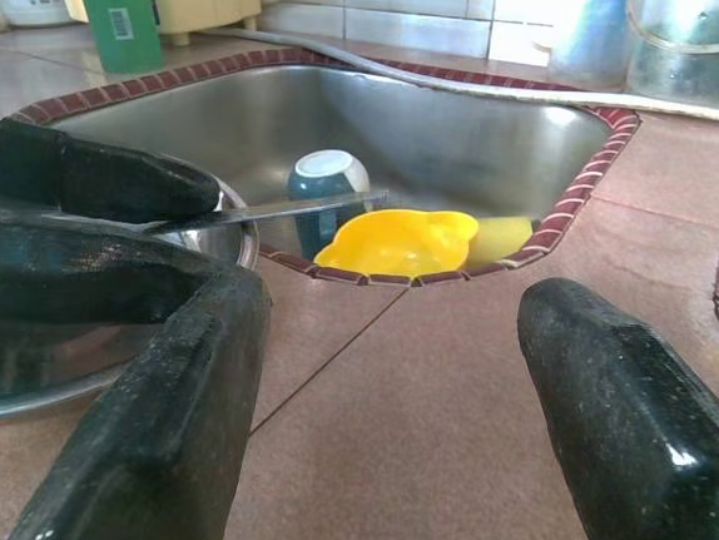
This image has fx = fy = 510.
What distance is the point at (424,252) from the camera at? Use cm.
43.6 cm
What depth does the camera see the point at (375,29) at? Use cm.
60.1 cm
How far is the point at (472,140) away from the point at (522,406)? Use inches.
15.1 in
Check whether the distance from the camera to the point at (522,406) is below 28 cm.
Yes
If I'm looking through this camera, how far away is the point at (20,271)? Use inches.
4.6 in
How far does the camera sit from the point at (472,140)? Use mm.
489 mm
